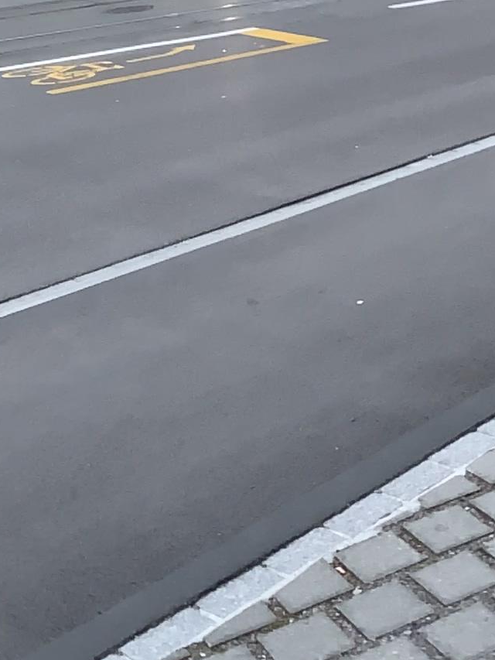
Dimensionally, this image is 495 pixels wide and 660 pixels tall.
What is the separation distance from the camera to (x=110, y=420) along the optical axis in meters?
4.02

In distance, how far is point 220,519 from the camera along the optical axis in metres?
3.33

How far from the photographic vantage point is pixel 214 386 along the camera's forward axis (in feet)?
13.7

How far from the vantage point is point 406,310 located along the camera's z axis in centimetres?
457

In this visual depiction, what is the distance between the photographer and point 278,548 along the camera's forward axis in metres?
3.16

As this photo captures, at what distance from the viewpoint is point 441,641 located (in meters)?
2.69

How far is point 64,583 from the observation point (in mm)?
3129

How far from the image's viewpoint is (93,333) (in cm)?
481
